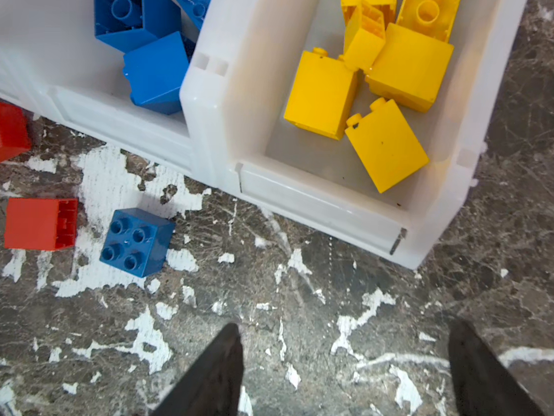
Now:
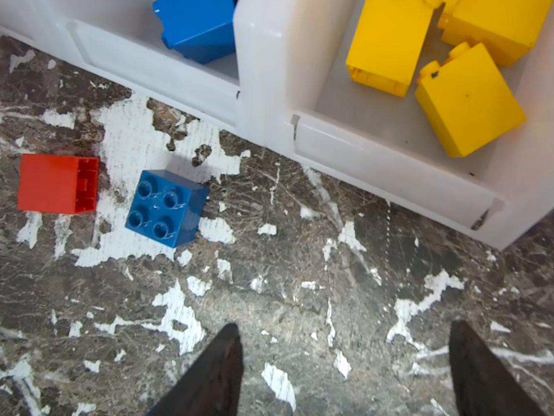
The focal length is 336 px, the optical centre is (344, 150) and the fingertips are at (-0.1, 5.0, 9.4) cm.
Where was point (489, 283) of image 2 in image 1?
[417, 299]
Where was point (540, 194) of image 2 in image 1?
[429, 225]
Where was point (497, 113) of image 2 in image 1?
[406, 157]
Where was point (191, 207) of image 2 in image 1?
[159, 240]
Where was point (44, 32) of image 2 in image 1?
[29, 95]
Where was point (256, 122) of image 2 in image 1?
[207, 169]
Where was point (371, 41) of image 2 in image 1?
[303, 100]
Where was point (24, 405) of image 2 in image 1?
out of view
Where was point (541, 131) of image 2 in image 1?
[438, 170]
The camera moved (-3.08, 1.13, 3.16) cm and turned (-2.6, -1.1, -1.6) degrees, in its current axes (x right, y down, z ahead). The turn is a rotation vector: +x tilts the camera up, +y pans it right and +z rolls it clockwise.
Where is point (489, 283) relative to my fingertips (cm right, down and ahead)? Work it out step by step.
In image 1: (417, 299)
Lens distortion: small
Corrected for the turn = (417, 299) rotated by (2.6, 1.1, 1.6) degrees = (418, 284)
Parallax in x = 418 − 489 = -71 px
Pixels from centre = 418 − 344 = 74 px
Depth = (focal length × move right − pixels from centre × move ahead) ÷ parallax = (336 × (-3.08) − 74 × 3.16) ÷ (-71) = (-1034.88 − 233.84) ÷ (-71) = -1268.72 ÷ (-71) = 17.9 cm
Right of the camera ≈ 7.8 cm
Down from the camera ≈ 6.7 cm
Offset = (right, down, depth) − fingertips = (7.8, 6.7, 17.9) − (-0.1, 5.0, 9.4) = (7.9, 1.7, 8.5) cm
Between the fingers? no
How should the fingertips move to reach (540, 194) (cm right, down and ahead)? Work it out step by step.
In image 1: (429, 225)
Lens distortion: small
Corrected for the turn = (429, 225) rotated by (2.6, 1.1, 1.6) degrees = (433, 212)
Parallax in x = 433 − 540 = -107 px
Pixels from centre = 433 − 344 = 89 px
Depth = (focal length × move right − pixels from centre × move ahead) ÷ parallax = (336 × (-3.08) − 89 × 3.16) ÷ (-107) = (-1034.88 − 281.24) ÷ (-107) = -1316.12 ÷ (-107) = 12.3 cm
Right of the camera = (x − centre x) × depth ÷ focal length = (540 − 344) × 12.3 ÷ 336 = 7.2 cm
Down from the camera = (y − centre y) × depth ÷ focal length = (194 − 150) × 12.3 ÷ 336 = 1.6 cm
Offset = (right, down, depth) − fingertips = (7.2, 1.6, 12.3) − (-0.1, 5.0, 9.4) = (7.3, -3.4, 2.9) cm
Between the fingers? no
